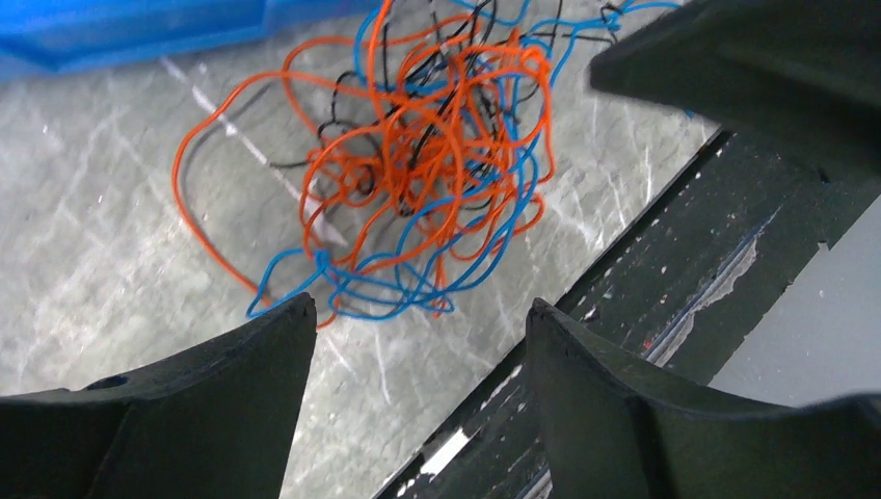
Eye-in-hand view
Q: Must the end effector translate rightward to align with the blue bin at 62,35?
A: no
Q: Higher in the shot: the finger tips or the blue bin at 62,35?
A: the blue bin at 62,35
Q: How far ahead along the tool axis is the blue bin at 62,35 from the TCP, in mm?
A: around 43 mm
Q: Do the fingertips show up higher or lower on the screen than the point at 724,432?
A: higher
